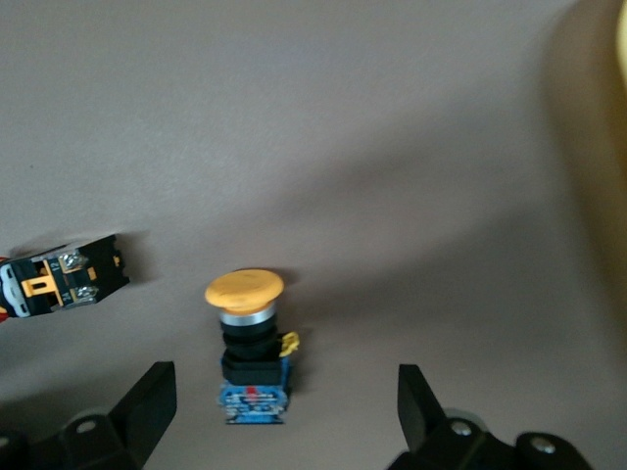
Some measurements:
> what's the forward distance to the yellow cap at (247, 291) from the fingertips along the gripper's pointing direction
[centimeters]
about 2.6 centimeters
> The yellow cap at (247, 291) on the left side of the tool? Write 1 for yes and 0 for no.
1
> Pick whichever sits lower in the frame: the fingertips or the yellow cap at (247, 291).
the fingertips
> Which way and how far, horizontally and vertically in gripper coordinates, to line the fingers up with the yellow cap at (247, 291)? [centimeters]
left by 2.3 centimeters, up by 3.0 centimeters
